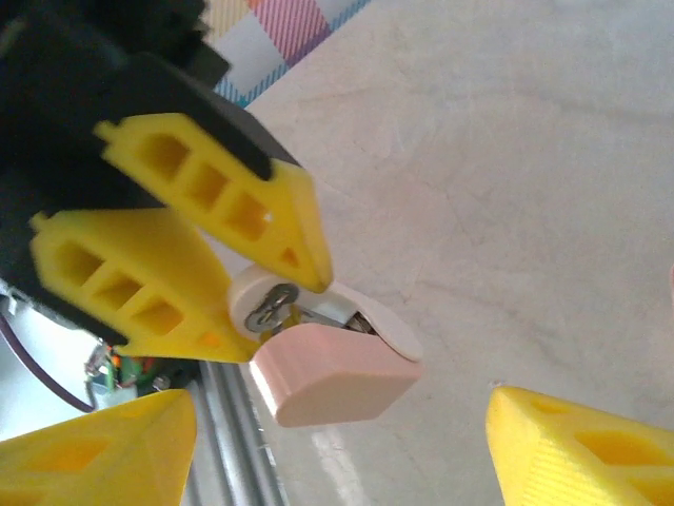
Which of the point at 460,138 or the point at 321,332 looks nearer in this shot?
the point at 321,332

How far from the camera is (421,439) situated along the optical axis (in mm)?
262

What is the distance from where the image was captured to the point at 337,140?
0.461 meters

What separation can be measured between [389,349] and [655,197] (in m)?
0.248

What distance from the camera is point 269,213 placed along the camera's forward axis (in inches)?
4.13

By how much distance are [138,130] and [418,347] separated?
104 millimetres

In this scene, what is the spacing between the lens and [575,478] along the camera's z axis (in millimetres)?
60

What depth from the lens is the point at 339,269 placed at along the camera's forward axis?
0.366m

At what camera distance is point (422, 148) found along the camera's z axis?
39.2 centimetres

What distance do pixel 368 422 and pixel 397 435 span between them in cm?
2.3

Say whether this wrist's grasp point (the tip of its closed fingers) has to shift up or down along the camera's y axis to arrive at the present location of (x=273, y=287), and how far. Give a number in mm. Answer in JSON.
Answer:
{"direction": "up", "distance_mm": 26}

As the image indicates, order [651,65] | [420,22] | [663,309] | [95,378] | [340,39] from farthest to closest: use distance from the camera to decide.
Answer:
[340,39] > [420,22] > [95,378] > [651,65] > [663,309]

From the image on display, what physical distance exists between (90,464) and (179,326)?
5.1 centimetres

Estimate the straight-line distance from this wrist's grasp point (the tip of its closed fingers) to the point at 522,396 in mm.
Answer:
39

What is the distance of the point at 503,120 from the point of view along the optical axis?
1.183 ft

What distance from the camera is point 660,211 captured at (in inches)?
10.29

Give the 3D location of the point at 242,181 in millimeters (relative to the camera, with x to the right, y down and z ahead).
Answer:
(-21, -17, 99)

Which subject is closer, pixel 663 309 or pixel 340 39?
pixel 663 309

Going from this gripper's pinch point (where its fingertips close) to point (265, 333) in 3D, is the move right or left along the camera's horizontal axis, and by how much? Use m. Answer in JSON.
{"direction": "left", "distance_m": 0.020}

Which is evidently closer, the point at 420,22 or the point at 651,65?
the point at 651,65

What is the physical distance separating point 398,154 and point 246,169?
1.069ft

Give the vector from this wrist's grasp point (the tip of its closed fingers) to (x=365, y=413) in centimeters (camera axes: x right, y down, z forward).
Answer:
(0.8, 1.1, 2.7)

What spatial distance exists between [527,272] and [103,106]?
10.66 inches

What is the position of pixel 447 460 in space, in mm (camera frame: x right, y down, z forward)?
(70, 125, 249)

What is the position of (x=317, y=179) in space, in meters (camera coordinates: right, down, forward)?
(-0.016, -0.080, 0.443)

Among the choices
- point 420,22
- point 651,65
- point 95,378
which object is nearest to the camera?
point 651,65

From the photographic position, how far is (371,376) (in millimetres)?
108
